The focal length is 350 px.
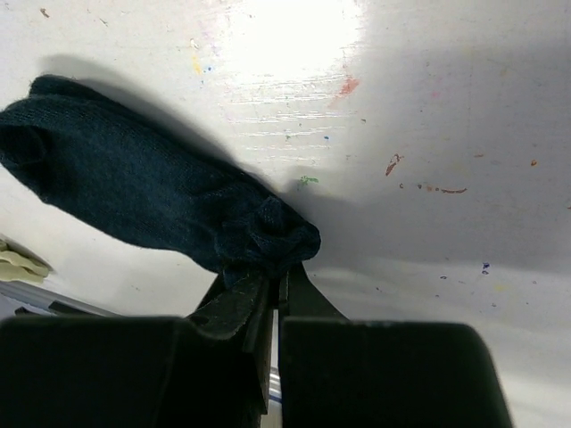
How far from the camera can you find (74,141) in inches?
5.60

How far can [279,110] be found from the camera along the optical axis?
107 mm

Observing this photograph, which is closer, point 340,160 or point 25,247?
point 340,160

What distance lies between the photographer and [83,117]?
0.127 metres

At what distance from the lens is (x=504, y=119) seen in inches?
3.27

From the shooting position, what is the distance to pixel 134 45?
110 mm

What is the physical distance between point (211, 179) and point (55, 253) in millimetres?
258

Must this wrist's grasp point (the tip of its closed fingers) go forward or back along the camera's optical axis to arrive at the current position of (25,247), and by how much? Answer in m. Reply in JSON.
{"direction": "forward", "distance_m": 0.185}

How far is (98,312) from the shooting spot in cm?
40.5

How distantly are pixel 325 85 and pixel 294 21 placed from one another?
1.7 centimetres

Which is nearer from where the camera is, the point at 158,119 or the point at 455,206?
the point at 455,206

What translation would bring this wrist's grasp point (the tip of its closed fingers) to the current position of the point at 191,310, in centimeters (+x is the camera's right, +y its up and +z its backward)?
(-7.6, -6.1, -13.2)

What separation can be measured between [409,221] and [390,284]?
41mm

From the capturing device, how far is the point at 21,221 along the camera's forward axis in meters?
0.283

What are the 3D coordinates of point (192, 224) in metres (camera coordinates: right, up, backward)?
(-0.044, -0.005, -0.154)

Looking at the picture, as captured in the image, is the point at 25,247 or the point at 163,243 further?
the point at 25,247

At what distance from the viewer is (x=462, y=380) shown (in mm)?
31

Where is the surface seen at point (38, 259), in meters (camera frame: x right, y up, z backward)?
(-0.253, -0.047, -0.346)

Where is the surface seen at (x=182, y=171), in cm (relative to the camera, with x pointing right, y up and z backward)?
(-4.2, 1.5, -13.2)

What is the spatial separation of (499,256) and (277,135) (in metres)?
0.083

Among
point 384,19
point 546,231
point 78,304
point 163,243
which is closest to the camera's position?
point 384,19

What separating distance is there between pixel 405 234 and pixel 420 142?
0.039 metres

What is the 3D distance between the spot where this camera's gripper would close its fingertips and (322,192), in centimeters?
3.9

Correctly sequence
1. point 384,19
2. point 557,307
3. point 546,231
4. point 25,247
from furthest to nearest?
point 25,247
point 557,307
point 546,231
point 384,19

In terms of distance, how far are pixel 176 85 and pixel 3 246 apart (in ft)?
1.125

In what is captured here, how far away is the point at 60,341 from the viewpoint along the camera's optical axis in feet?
0.109

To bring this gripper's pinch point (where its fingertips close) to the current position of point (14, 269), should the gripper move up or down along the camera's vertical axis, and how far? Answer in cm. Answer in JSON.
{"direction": "down", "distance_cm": 3.8}
